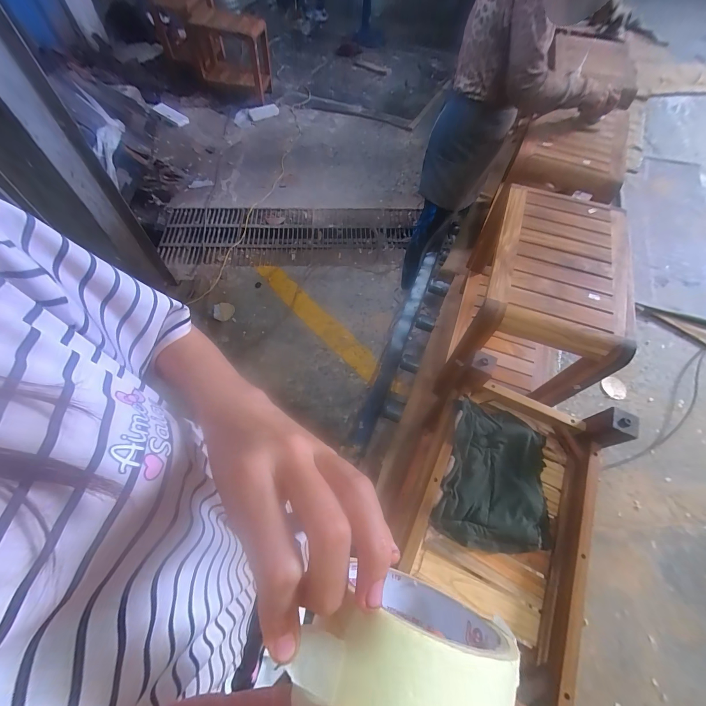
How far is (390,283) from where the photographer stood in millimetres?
1847

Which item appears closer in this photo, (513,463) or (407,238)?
(513,463)

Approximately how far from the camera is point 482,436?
63.3cm

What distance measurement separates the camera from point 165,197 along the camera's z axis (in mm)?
2181

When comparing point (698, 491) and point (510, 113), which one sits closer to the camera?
point (510, 113)

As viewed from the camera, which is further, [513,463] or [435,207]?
[435,207]

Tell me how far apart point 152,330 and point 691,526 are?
2001mm

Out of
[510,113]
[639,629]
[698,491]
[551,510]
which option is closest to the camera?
[551,510]

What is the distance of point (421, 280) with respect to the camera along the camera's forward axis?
4.437 feet

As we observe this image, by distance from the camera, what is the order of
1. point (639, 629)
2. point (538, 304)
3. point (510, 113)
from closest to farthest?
1. point (538, 304)
2. point (510, 113)
3. point (639, 629)

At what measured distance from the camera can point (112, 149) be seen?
6.721 feet

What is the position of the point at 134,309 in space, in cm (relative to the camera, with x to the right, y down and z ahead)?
(-18.3, -3.6, 25.8)

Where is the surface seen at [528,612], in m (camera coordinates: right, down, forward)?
(0.290, 0.430, 0.510)

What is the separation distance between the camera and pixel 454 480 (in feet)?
1.907

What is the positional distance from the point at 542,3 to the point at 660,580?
1872 millimetres

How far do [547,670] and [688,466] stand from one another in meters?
1.505

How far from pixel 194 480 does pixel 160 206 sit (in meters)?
2.609

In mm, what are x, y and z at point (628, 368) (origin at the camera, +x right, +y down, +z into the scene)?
(1408, 81, 1578)

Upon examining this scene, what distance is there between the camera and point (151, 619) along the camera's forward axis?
6.75 inches

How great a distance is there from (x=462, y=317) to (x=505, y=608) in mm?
792

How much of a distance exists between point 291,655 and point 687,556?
185.5cm

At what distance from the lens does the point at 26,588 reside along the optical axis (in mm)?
127

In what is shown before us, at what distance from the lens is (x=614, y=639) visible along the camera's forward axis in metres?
1.074
